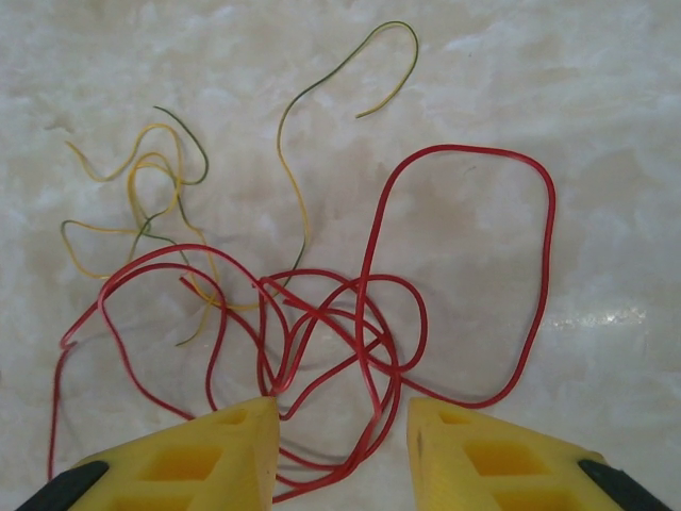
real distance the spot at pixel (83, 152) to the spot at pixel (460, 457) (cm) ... 32.5
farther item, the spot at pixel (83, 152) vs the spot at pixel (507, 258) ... spot at pixel (83, 152)
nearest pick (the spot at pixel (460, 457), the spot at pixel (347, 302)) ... spot at pixel (460, 457)
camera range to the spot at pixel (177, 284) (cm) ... 27.3
